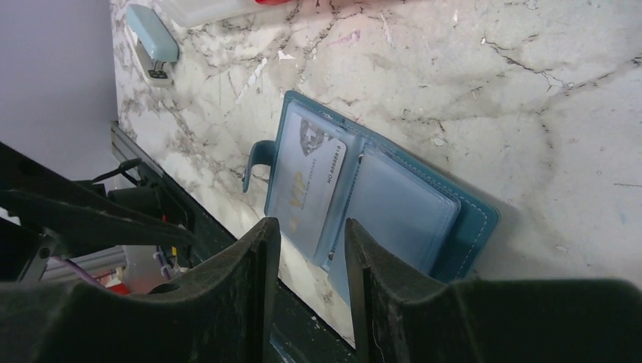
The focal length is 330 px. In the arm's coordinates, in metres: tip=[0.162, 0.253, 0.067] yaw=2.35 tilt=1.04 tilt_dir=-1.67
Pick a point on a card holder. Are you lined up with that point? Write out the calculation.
Card holder: pixel (428, 221)
Going straight down, the gripper lands at: (370, 210)
Error right in the picture ≈ 0.037 m
Error up in the picture ≈ 0.002 m
Picture right, in the arm's axes = (cos(yaw), sin(yaw)) = (cos(2.35), sin(2.35)) = (-0.703, 0.711)
Picture up, in the arm's axes = (-sin(yaw), cos(yaw)) = (-0.711, -0.703)
Move = error right × picture right + error up × picture up = 0.037 × (-0.703, 0.711) + 0.002 × (-0.711, -0.703) = (-0.027, 0.025) m
Target = tip + move = (0.162, 0.253) + (-0.027, 0.025) = (0.135, 0.278) m
Length of the move = √((-0.027)² + 0.025²) = 0.037 m
Lined up (within 0.02 m)? 0.037 ≥ 0.02, so no
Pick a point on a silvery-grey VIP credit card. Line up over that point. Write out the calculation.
Silvery-grey VIP credit card: pixel (310, 150)
Going straight down, the gripper lands at: (370, 210)
Error right in the picture ≈ -0.049 m
Error up in the picture ≈ 0.030 m
Picture right, in the arm's axes = (cos(yaw), sin(yaw)) = (cos(2.35), sin(2.35)) = (-0.703, 0.711)
Picture up, in the arm's axes = (-sin(yaw), cos(yaw)) = (-0.711, -0.703)
Move = error right × picture right + error up × picture up = -0.049 × (-0.703, 0.711) + 0.030 × (-0.711, -0.703) = (0.013, -0.056) m
Target = tip + move = (0.162, 0.253) + (0.013, -0.056) = (0.175, 0.197) m
Length of the move = √(0.013² + (-0.056)²) = 0.057 m
Lined up already (within 0.02 m)? 0.057 ≥ 0.02, so no
